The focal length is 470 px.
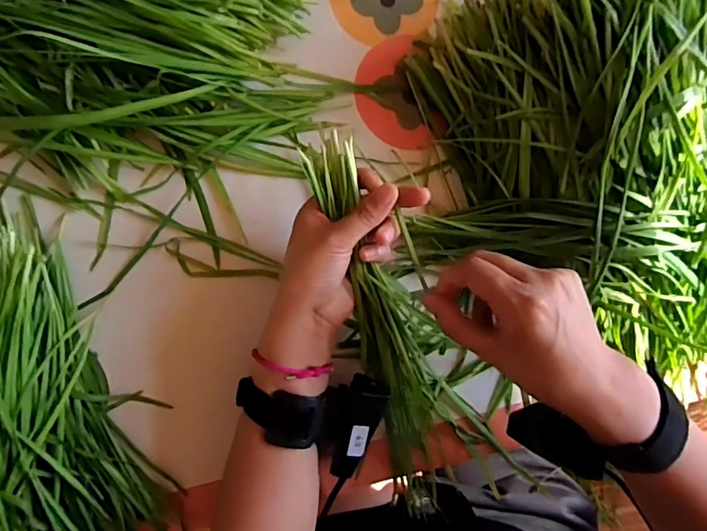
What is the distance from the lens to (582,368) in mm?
275

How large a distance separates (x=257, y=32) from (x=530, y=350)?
1.044 feet

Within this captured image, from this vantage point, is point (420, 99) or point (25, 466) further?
point (420, 99)

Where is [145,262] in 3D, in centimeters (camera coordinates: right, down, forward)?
(-16.7, -0.3, 37.1)

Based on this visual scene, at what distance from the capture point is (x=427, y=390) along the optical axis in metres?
0.38

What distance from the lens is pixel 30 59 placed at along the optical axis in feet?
1.13

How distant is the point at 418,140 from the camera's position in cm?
41.3

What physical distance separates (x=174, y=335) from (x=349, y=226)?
0.574ft

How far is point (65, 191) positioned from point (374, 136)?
25.6cm

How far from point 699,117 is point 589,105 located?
85 millimetres

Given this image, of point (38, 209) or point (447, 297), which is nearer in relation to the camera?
point (447, 297)

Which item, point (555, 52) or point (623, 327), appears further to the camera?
point (623, 327)

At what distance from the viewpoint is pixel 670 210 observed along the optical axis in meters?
0.36

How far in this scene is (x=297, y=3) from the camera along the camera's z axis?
385mm

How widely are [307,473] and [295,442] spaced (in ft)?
0.12

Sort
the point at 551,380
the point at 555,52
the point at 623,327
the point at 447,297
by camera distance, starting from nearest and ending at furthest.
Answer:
the point at 551,380, the point at 447,297, the point at 555,52, the point at 623,327

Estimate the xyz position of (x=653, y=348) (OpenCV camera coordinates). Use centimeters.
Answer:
(24.5, 6.8, 40.3)

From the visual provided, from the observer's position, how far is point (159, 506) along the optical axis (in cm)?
35.5

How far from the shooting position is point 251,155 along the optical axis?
1.252 feet

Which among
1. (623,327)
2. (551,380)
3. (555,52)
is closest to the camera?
(551,380)

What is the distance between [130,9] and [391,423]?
368 mm

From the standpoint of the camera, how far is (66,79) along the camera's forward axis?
0.34 m

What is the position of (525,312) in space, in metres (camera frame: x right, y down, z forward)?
(0.092, 0.025, 0.261)
